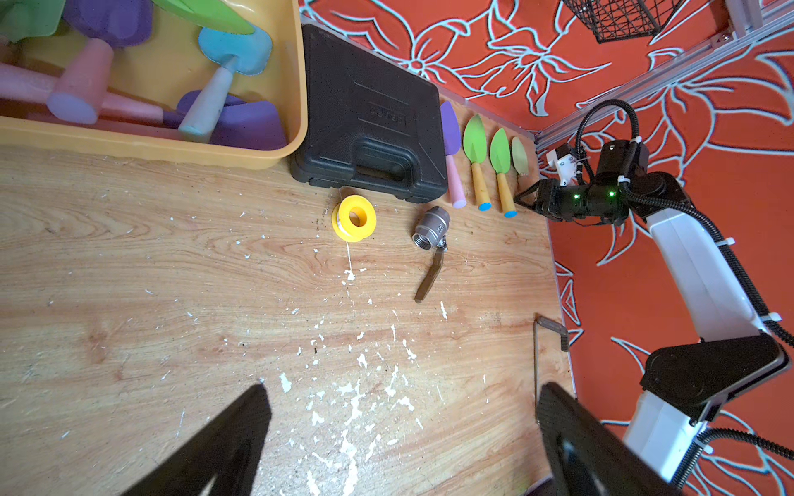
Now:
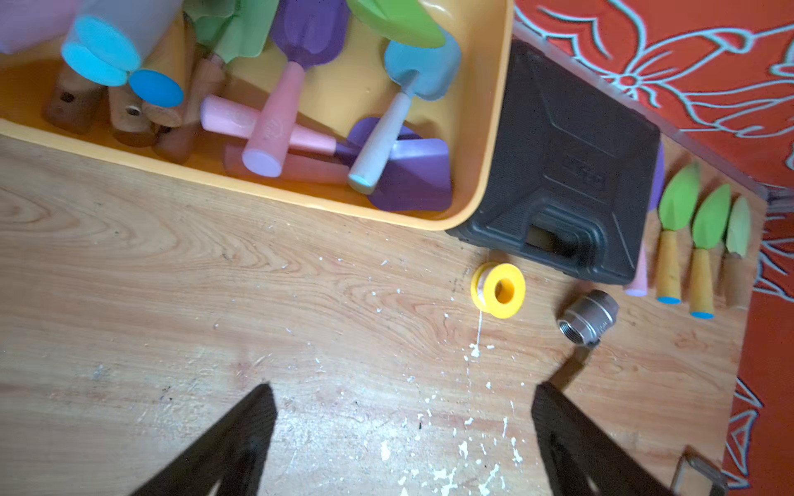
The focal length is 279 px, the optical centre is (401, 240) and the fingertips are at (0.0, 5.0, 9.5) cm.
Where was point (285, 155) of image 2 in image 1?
[100, 109]
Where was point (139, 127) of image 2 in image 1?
out of view
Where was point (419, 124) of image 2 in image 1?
[245, 94]
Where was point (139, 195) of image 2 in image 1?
out of view
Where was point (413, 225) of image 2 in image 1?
[253, 161]
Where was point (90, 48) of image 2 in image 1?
out of view
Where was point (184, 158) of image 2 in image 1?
out of view
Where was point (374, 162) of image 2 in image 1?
[203, 116]
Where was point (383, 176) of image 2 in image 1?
[216, 131]
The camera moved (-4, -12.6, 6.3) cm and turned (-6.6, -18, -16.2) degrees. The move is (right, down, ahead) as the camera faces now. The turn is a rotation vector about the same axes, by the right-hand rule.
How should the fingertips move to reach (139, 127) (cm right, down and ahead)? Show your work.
Match in image 1: out of view, so can't triangulate
Depth ≈ 18.7 cm
Right of the camera ≈ -17.6 cm
Down from the camera ≈ -7.1 cm
Offset = (right, down, depth) − fingertips = (-17.6, -7.1, 18.7) − (0.0, 5.0, 9.5) = (-17.6, -12.1, 9.2) cm
Between the fingers? no
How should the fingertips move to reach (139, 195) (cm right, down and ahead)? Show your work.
Match in image 1: out of view, so can't triangulate
Depth ≈ 23.0 cm
Right of the camera ≈ -21.7 cm
Down from the camera ≈ -3.4 cm
Offset = (right, down, depth) − fingertips = (-21.7, -3.4, 23.0) − (0.0, 5.0, 9.5) = (-21.7, -8.4, 13.5) cm
Between the fingers? no
